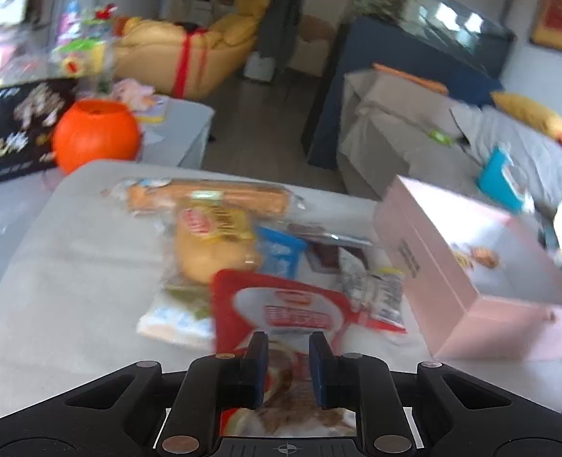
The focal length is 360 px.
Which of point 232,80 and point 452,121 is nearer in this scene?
point 452,121

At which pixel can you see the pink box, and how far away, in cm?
(492,316), 23.3 cm

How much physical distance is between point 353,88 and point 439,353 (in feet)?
5.557

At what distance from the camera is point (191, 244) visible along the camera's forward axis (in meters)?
0.234

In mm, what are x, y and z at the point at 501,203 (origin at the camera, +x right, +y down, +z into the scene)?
(687, -89, 977)

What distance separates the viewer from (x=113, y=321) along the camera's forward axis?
20.6cm

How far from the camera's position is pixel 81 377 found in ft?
0.544

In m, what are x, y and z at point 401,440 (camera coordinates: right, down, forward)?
(0.023, 0.041, 0.058)

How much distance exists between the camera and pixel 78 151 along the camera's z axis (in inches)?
18.85

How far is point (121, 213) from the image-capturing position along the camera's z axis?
30.6cm

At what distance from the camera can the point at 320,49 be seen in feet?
8.750

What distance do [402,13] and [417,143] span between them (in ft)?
3.473

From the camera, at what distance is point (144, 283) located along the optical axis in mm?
243

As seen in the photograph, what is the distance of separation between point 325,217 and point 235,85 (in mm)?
3328

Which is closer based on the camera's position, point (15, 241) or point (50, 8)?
point (15, 241)

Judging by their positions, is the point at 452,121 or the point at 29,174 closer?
the point at 29,174

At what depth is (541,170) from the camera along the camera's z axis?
1180mm

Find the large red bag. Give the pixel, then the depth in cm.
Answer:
[285,316], 19.4 cm

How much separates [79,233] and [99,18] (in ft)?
11.782
